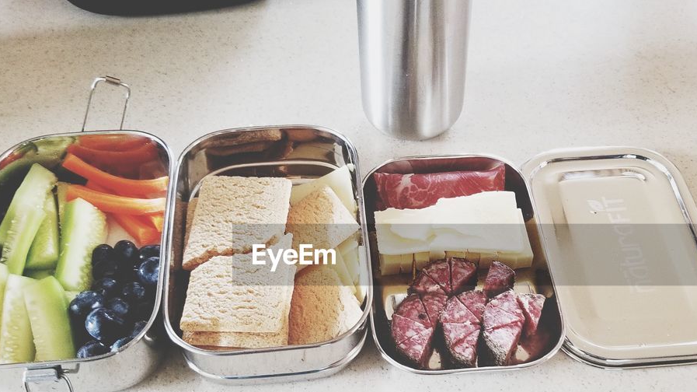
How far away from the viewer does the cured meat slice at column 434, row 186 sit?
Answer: approximately 0.44m
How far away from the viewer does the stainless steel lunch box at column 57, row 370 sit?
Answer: approximately 0.35m
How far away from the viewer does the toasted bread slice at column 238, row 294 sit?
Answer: approximately 0.37m
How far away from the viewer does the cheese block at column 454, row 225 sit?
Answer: approximately 0.41m
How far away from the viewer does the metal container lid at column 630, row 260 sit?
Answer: approximately 0.43m
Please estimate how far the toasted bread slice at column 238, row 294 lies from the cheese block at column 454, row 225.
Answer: approximately 0.12m
